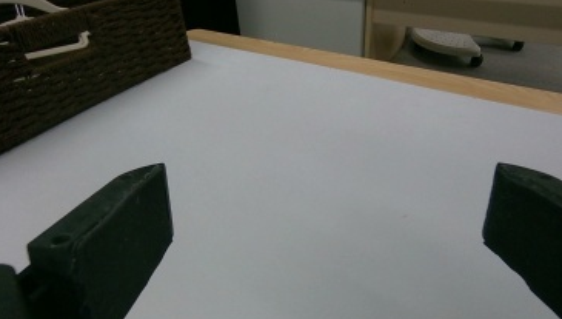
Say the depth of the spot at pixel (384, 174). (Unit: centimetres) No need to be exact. 31 centimetres
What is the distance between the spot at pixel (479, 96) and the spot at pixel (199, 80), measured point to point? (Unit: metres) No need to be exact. 0.39 metres
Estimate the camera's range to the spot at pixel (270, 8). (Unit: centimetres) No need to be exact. 165 centimetres
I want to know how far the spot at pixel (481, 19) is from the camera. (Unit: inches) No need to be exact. 48 inches
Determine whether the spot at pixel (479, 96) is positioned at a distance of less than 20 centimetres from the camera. No
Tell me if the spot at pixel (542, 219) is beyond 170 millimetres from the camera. No
